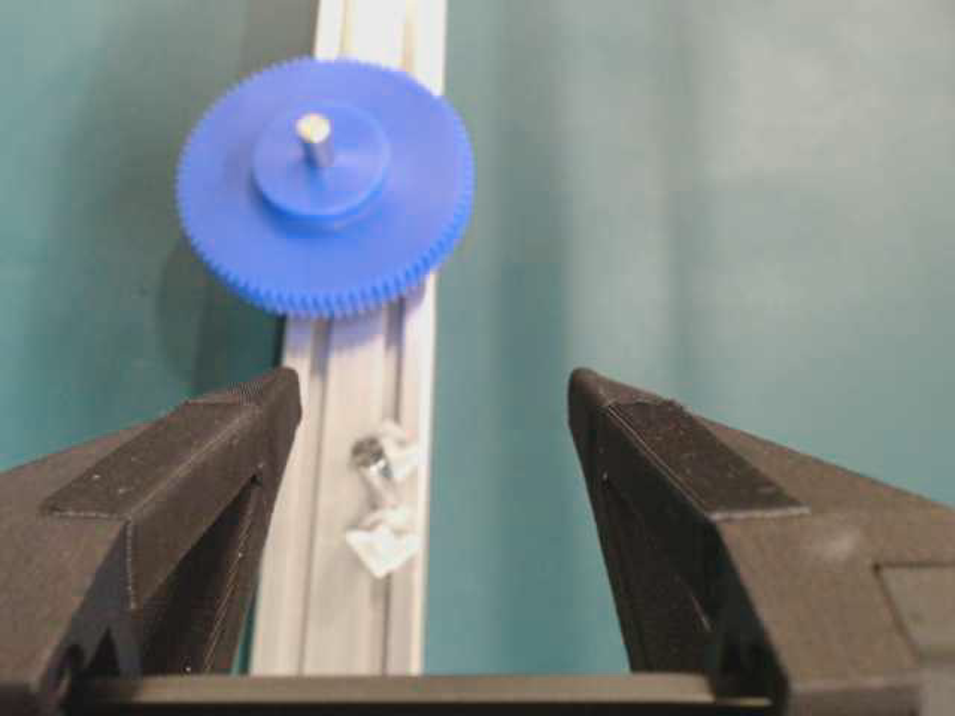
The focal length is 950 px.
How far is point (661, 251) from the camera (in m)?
0.427
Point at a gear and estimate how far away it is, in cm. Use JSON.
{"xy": [240, 224], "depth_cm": 37.2}
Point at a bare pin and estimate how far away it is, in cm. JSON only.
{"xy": [369, 455], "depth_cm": 30.8}
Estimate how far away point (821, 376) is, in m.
0.390
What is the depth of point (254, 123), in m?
0.389
